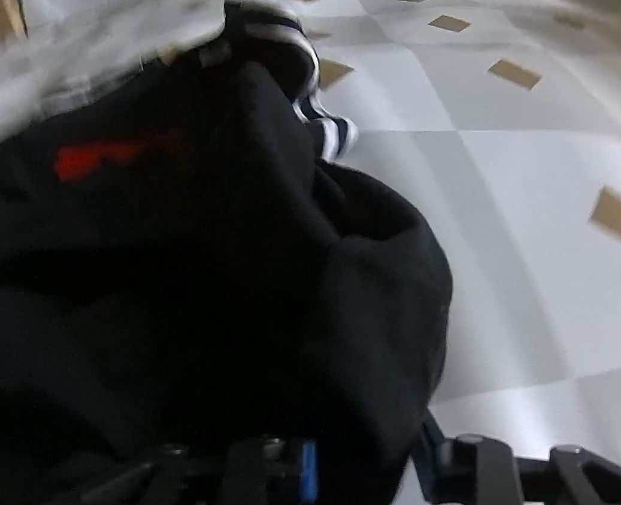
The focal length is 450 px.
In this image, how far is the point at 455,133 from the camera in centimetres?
28.5

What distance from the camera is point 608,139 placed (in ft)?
0.950

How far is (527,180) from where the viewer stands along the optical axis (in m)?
0.251

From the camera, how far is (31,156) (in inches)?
12.21

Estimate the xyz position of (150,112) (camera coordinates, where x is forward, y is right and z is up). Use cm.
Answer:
(32.2, -12.6, 11.1)

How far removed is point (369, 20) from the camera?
21.04 inches

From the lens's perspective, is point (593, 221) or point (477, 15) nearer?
point (593, 221)

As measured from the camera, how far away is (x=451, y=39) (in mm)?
432

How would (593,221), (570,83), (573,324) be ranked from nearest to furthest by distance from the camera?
1. (573,324)
2. (593,221)
3. (570,83)

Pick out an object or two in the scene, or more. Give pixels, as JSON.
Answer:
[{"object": "striped sleeve", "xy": [324, 118]}]

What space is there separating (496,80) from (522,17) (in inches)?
10.54

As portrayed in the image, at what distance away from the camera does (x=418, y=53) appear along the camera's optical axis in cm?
38.1

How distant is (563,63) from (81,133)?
1.519 feet

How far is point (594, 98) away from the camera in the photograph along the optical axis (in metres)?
0.339

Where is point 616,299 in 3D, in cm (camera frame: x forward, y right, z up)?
(18.9, 15.5, -1.9)

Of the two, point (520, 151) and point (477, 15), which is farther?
point (477, 15)

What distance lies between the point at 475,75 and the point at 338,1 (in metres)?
0.375

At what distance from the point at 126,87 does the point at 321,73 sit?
0.560ft
